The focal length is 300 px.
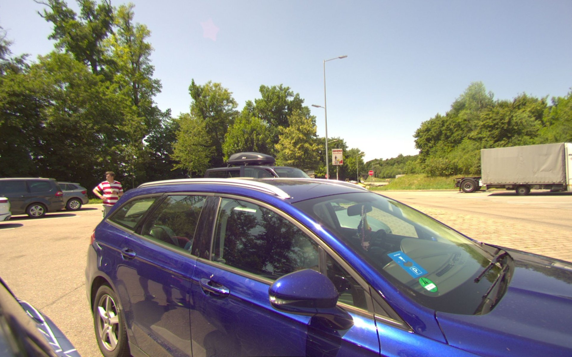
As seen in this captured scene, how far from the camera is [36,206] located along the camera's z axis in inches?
498

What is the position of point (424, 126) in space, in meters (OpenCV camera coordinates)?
(22.95, -7.99, 47.82)

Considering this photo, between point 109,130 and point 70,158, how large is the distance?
3980 mm

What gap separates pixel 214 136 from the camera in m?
47.4

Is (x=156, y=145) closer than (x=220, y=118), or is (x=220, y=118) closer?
(x=156, y=145)

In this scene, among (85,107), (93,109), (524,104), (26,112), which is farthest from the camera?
(524,104)

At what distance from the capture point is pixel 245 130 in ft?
115

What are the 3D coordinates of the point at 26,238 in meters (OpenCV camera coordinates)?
(-7.00, 1.62, 8.15)

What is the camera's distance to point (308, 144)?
24549 millimetres

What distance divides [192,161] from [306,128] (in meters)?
14.6

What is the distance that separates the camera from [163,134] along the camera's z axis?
3881 centimetres

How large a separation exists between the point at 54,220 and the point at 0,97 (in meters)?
15.3

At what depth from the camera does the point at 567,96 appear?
1391 inches

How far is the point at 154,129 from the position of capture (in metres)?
39.4

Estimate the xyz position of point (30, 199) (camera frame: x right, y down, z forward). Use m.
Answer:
(-10.52, 0.90, 12.48)

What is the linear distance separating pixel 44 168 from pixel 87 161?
10.9ft

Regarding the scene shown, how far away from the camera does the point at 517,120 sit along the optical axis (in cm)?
3444

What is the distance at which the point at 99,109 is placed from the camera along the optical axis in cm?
3051

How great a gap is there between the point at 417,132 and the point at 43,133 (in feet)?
160

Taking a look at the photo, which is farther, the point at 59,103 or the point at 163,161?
the point at 163,161

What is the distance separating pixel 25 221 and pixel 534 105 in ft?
171

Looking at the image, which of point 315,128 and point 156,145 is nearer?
point 315,128

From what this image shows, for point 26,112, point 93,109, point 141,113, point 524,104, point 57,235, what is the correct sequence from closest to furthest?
point 57,235 → point 26,112 → point 93,109 → point 141,113 → point 524,104
